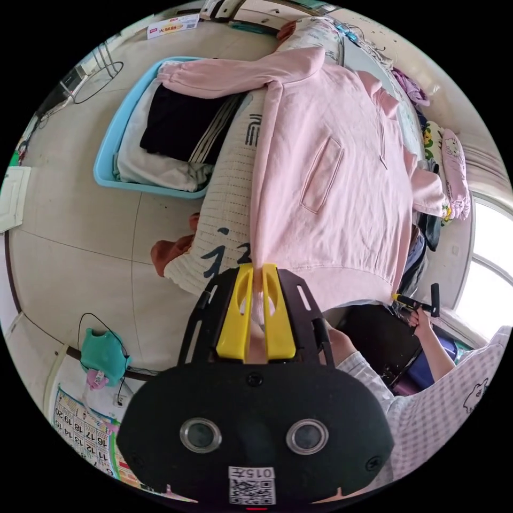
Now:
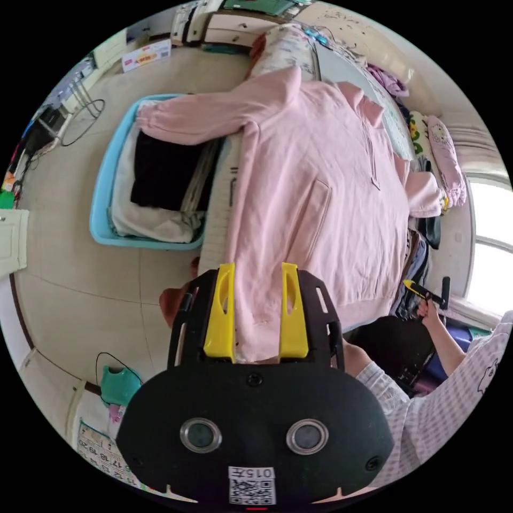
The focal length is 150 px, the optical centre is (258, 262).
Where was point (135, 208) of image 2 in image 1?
[143, 154]
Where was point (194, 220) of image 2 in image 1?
[199, 175]
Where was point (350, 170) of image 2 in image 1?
[362, 142]
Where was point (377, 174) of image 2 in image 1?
[385, 155]
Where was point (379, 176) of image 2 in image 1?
[387, 158]
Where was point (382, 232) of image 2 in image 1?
[386, 209]
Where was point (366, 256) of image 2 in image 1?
[370, 225]
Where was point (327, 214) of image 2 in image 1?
[339, 168]
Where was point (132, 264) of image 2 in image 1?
[128, 219]
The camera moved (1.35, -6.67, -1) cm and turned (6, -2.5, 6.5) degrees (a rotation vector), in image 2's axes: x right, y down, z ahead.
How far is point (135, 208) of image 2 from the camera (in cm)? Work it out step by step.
In image 1: (143, 154)
Lens distortion: too large to triangulate
Estimated depth ≈ 29.4 cm
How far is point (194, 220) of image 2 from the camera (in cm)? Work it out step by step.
In image 1: (199, 175)
Lens distortion: too large to triangulate
Estimated depth ≈ 39.9 cm
